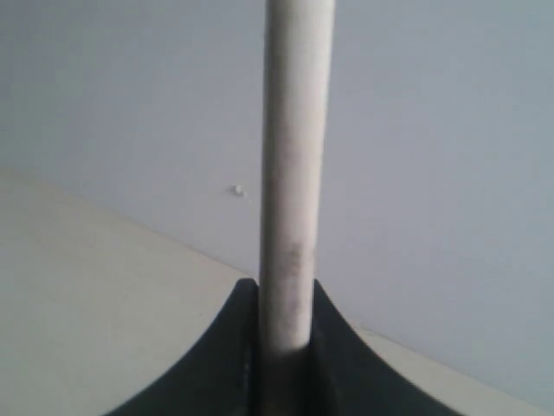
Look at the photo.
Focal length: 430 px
Guess how far the brush @ (294, 173) is from the lens. [metres] Answer: 0.074 metres
Find the distance between the brush @ (294, 173) and the spot at pixel (241, 107). [metres] Answer: 0.534 metres
please estimate depth for the spot at pixel (177, 29)
[metres] Answer: 0.601 metres
quick check: the spot at pixel (360, 383) or the spot at pixel (241, 107) closer to cam? Answer: the spot at pixel (360, 383)
How far away does the spot at pixel (458, 295) sit from the point where this was shot (metres)? Answer: 0.538 metres
Of the spot at pixel (529, 17) and the spot at pixel (99, 224), which one is farther from the camera? Answer: the spot at pixel (99, 224)
Where along the depth axis is the spot at pixel (463, 65), counting from the camera (metres)? Answer: 0.467 metres
